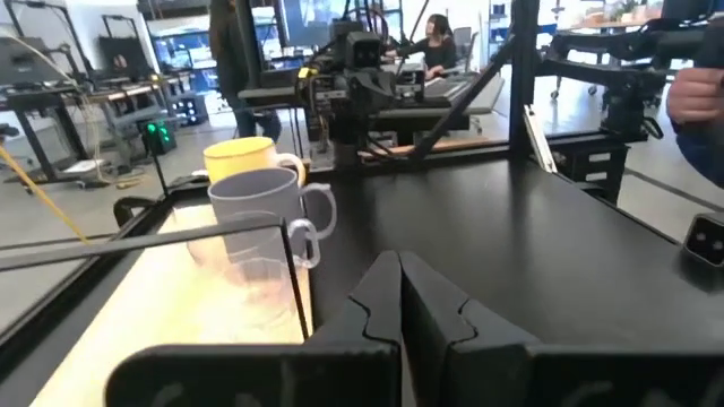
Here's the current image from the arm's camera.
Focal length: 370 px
Tool tip moves 200 mm along its heading. Still short of the cup near x=238, y=156 afterwards?
1) No
2) Yes
=> 2
Operator question: is the cup near x=238, y=156 to the gripper's left in this view?
1) No
2) Yes
=> 2
